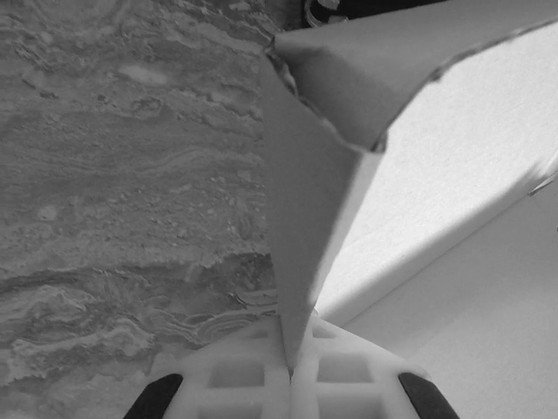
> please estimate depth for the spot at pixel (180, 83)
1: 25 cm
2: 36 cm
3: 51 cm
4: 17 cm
1
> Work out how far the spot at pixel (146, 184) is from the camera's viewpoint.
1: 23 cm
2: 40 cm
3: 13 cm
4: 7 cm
1
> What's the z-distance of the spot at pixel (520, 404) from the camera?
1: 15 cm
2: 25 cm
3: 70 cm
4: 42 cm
1
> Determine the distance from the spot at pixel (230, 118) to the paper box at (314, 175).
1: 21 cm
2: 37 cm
1
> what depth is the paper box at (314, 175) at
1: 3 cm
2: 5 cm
2
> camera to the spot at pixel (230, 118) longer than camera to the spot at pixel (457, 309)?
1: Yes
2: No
1
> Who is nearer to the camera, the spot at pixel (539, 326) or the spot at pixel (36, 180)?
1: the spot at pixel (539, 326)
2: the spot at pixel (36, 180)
1
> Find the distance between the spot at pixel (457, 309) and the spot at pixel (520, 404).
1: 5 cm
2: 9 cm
1
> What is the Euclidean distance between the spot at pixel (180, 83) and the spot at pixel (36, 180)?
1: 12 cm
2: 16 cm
1
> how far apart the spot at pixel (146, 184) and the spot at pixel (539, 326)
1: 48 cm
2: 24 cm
2
